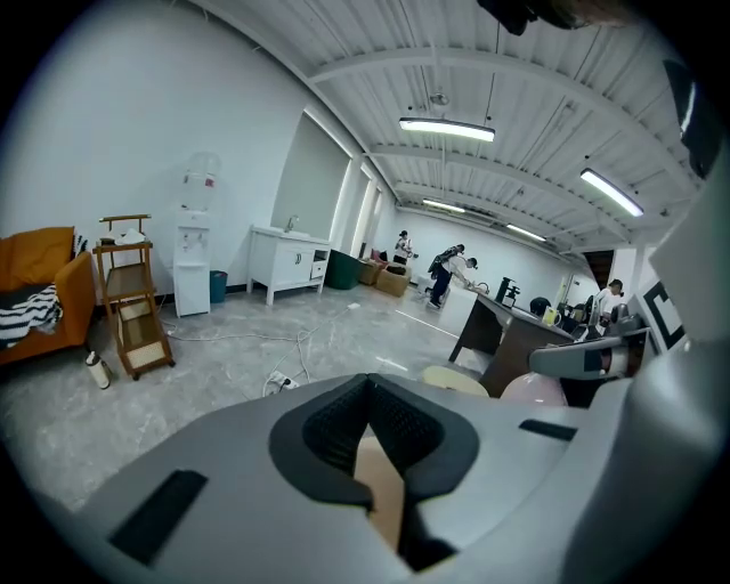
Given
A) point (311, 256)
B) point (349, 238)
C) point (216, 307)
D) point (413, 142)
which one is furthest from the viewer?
point (349, 238)

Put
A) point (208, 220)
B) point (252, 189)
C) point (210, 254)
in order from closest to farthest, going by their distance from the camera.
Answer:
1. point (208, 220)
2. point (210, 254)
3. point (252, 189)

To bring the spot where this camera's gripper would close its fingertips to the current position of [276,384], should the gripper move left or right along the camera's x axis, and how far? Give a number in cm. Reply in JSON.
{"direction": "left", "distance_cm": 49.5}

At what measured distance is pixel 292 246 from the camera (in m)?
1.755

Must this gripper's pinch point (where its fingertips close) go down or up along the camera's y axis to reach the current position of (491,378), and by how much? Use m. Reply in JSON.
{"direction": "down", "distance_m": 0.440}

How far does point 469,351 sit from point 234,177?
9.489ft

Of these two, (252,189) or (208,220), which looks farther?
(252,189)

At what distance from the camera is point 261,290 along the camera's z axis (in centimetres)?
201.3

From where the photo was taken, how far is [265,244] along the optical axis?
1632mm

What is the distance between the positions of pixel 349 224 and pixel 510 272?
459.0 cm

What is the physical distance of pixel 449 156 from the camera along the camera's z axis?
2.290 m

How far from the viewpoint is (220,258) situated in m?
1.466

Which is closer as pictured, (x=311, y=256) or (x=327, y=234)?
(x=311, y=256)

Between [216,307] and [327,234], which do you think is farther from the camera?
[327,234]

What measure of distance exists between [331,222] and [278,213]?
1.253m

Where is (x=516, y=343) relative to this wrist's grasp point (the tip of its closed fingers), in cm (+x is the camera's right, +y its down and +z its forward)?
(79.5, 22.4, 60.9)

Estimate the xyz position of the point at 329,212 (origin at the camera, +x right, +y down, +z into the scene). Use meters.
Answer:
(-0.634, -1.435, 2.947)

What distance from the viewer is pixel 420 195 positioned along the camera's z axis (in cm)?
446.6

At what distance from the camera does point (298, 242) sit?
181.1 centimetres

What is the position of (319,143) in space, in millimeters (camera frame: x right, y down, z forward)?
(-664, -2245, 2094)

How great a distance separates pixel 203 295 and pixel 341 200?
9.211 feet

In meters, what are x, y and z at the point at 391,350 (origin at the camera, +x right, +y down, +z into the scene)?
(0.258, 0.551, 1.548)

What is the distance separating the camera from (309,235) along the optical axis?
8.875ft

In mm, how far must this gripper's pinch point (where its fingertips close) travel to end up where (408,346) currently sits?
1739

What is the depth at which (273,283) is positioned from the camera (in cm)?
168.4

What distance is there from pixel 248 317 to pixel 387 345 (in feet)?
4.312

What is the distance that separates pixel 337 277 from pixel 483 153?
125.88 inches
